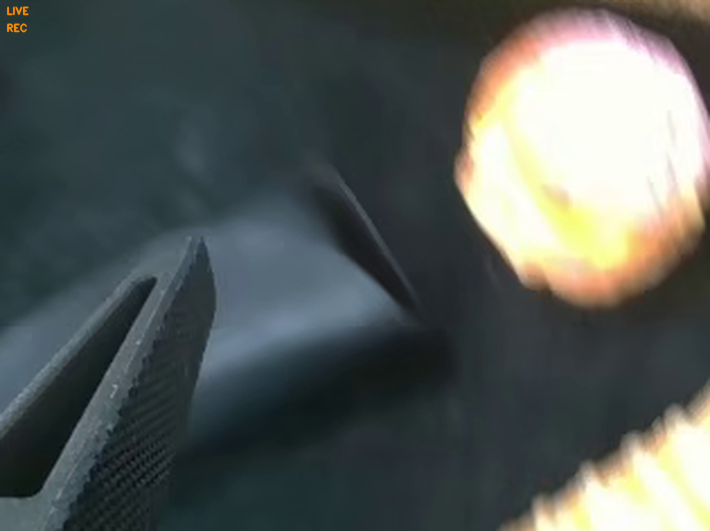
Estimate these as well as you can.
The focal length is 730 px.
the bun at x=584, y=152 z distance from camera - 19.1cm
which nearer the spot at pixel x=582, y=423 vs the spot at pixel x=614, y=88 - The spot at pixel x=614, y=88
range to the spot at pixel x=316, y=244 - 23.6cm
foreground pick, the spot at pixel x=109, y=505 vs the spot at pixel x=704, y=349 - The spot at pixel x=109, y=505
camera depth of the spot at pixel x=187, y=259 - 11.9cm
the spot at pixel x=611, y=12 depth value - 24.6cm
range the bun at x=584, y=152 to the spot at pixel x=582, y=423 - 9.5cm
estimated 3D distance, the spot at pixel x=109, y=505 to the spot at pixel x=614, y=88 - 15.9cm
